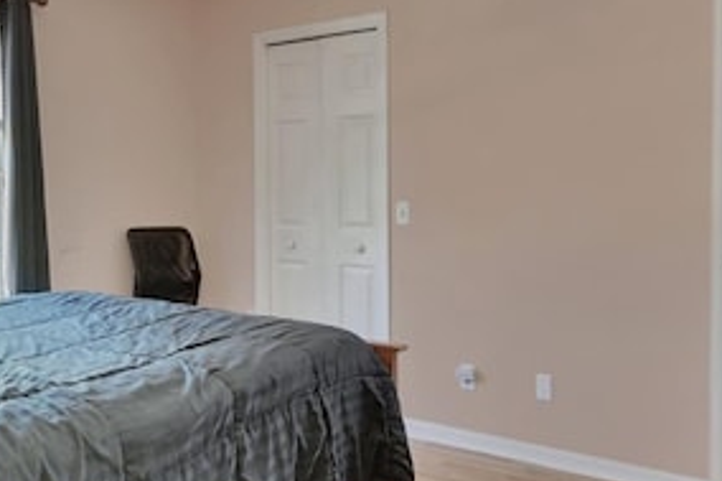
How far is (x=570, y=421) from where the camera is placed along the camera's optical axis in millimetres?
3637

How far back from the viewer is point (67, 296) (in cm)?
311

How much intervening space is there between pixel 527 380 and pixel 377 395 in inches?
58.8

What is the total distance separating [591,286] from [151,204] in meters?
2.38

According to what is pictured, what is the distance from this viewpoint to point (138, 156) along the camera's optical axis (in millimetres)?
4444

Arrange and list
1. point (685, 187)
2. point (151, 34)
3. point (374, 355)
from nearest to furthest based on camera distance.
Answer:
point (374, 355), point (685, 187), point (151, 34)

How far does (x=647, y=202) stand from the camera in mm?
3455

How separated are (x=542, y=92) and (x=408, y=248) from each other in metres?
0.97

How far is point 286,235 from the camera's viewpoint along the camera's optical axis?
4.57 m

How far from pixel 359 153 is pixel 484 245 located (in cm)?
86

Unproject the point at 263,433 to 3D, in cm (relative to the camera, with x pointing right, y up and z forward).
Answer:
(-25, -49, 202)

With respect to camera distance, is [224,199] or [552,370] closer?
[552,370]

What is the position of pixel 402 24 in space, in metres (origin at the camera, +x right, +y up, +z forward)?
(0.19, 1.04, 4.04)

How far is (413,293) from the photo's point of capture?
408cm

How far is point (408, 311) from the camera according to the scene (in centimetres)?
410

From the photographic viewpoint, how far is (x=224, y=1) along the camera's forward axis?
15.4ft

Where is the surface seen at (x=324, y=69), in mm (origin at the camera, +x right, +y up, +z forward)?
(-208, 894, 4375)

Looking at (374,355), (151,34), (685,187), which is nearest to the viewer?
(374,355)

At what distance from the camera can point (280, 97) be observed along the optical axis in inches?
179

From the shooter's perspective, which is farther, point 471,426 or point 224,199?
point 224,199

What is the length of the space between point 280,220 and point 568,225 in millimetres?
1645

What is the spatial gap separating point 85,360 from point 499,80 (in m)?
2.41

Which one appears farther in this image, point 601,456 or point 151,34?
point 151,34
